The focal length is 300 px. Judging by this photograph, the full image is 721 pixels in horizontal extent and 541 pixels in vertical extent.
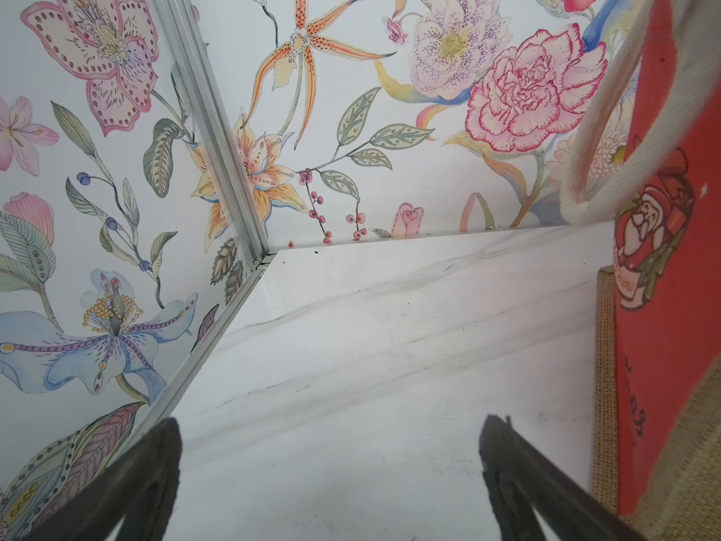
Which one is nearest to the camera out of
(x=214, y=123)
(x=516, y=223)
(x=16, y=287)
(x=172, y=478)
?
(x=172, y=478)

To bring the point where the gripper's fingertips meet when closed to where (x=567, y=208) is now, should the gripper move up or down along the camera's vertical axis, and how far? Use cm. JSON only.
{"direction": "up", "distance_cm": 8.6}

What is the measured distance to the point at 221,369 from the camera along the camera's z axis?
30.6 cm

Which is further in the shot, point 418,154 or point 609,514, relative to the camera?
point 418,154

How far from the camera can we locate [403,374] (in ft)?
0.890

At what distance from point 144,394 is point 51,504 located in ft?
0.352

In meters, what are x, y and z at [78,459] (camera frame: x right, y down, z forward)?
(-0.265, 0.166, 0.262)

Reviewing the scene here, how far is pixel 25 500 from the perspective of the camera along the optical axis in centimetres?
22.4

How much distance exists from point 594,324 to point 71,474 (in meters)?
0.489

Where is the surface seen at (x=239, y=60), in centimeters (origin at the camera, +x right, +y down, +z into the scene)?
(-17.5, -28.2, 41.4)

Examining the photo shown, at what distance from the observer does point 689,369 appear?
133mm

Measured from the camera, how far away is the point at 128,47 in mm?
322

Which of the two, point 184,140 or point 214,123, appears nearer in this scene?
point 184,140

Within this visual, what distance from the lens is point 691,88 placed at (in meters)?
0.119

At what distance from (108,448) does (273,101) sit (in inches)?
17.79

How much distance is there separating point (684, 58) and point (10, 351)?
43.1 cm

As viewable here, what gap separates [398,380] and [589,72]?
41.9 centimetres

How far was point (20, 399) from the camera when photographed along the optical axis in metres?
0.222

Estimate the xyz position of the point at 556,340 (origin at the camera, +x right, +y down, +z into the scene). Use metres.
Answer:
(0.168, 0.056, 0.281)

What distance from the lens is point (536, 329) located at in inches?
11.57

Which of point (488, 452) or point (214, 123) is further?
point (214, 123)

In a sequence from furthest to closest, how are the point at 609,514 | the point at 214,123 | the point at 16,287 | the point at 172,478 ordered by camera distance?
1. the point at 214,123
2. the point at 16,287
3. the point at 172,478
4. the point at 609,514

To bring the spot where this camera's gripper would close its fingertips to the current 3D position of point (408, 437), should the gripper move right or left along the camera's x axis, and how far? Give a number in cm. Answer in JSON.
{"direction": "right", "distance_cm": 4.3}

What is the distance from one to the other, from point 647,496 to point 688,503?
2.7 cm

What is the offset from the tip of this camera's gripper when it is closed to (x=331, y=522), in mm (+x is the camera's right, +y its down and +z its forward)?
(-10, 98, 95)

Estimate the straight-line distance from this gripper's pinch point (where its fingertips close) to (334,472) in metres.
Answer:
0.145

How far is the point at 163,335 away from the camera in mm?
361
